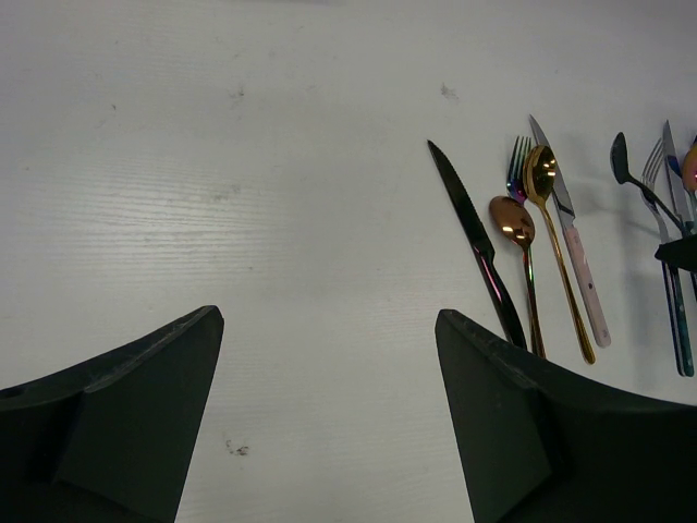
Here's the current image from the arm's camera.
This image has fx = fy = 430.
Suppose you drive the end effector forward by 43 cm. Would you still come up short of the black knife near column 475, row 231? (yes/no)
No.

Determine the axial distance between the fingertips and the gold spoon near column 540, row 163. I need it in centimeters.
24.1

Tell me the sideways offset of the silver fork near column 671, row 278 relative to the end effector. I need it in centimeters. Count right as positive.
+32.7

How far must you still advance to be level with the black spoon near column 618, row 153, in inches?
11.1

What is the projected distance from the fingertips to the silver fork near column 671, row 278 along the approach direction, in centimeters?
17.6

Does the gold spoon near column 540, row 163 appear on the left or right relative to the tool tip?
right

